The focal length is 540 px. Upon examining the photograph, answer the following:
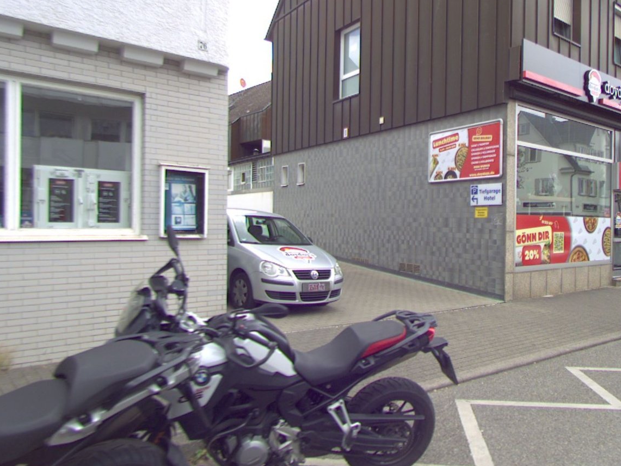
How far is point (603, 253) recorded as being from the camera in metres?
12.3

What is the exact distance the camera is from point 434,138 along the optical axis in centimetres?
1159

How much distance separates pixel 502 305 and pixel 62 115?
7.86 m

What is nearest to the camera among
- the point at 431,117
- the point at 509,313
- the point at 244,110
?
the point at 509,313

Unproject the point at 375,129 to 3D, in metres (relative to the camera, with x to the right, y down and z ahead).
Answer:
(1.66, -2.53, 13.59)

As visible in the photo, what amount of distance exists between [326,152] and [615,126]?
7636mm

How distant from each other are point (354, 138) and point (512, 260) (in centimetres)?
592

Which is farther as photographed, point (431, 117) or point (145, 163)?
point (431, 117)

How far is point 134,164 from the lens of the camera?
5940mm

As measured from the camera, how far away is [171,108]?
6.08 metres

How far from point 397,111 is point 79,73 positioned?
8474mm

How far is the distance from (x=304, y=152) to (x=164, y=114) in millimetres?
10952

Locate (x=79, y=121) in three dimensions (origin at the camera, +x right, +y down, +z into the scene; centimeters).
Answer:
(-369, -173, 899)

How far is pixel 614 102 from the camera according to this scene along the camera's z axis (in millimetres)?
11400

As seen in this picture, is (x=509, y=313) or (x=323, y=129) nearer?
(x=509, y=313)

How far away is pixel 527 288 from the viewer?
1036 centimetres

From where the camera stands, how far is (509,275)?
32.8 ft

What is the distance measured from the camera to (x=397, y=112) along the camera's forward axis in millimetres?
12681

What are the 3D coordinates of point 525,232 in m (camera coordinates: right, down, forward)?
(4.22, 0.00, 10.29)

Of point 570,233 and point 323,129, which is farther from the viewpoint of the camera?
point 323,129

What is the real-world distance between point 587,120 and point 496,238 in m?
4.12

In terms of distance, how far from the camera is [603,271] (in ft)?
40.1

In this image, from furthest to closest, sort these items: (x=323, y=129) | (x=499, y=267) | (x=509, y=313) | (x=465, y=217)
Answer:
(x=323, y=129) > (x=465, y=217) > (x=499, y=267) > (x=509, y=313)
